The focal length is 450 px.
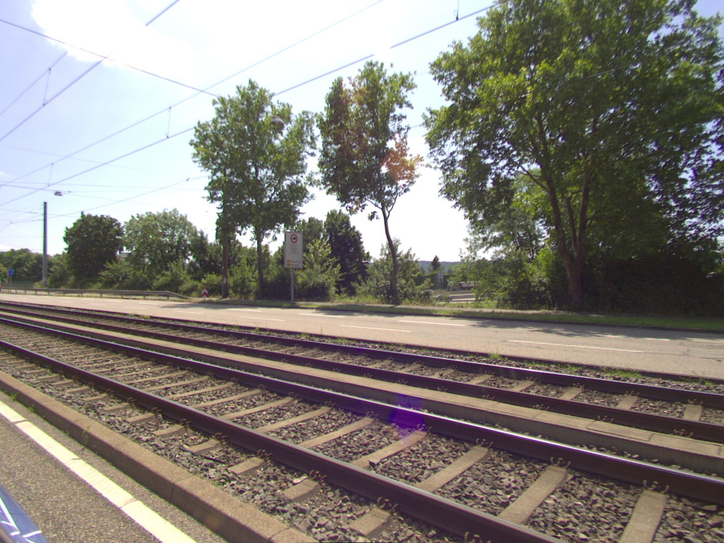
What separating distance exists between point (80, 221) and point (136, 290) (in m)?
26.9

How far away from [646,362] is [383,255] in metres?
26.9

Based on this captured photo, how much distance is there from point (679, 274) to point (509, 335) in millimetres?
16239

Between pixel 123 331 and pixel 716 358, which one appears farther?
pixel 123 331

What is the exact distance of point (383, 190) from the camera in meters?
27.0

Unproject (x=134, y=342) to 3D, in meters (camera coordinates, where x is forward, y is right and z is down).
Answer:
(10.33, -5.25, 1.59)

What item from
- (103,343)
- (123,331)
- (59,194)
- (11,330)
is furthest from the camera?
(59,194)

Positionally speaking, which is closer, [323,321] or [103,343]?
[103,343]

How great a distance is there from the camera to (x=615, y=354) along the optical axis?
9521 mm

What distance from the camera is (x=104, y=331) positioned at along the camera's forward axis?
13.9 metres

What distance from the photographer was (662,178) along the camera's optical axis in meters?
23.8

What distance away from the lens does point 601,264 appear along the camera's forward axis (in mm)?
25076

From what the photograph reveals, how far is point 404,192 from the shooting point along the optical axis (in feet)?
94.5

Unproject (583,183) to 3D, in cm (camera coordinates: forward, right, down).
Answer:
(2535, 1228, -477)

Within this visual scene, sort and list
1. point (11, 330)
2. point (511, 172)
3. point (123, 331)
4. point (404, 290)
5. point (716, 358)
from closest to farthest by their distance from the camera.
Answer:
1. point (716, 358)
2. point (123, 331)
3. point (11, 330)
4. point (511, 172)
5. point (404, 290)

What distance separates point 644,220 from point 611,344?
13.0 metres

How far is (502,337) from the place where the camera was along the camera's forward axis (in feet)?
41.0

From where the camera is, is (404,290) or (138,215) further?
(138,215)

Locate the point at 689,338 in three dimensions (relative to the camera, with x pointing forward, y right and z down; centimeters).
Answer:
(1285, 919, 183)

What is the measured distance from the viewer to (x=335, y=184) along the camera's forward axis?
29799mm

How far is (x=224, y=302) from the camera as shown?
33192 mm

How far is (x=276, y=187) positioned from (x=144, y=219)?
22.5 metres

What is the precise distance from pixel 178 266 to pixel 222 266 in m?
5.37
